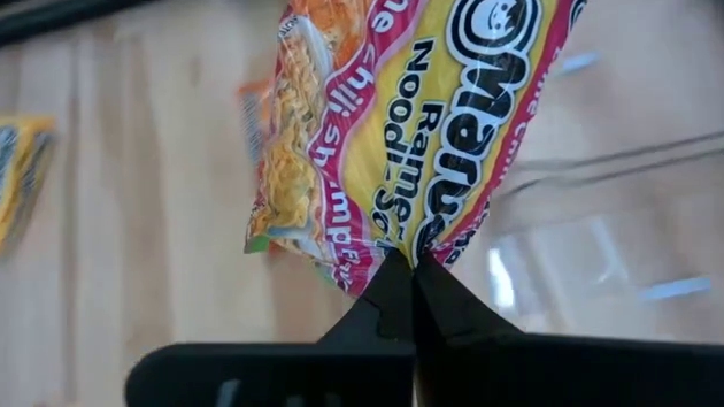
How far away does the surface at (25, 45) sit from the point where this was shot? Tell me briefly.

40.9 centimetres, roughly.

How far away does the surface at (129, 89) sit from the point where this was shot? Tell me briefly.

Close to 37.3 centimetres.

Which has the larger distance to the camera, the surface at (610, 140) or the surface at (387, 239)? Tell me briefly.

The surface at (610, 140) is further away.

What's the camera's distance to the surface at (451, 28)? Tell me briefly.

Its depth is about 9.3 centimetres.

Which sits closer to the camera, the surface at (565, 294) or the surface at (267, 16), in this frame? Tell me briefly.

The closer one is the surface at (565, 294).

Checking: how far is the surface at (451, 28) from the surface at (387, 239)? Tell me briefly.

Close to 5.9 centimetres.

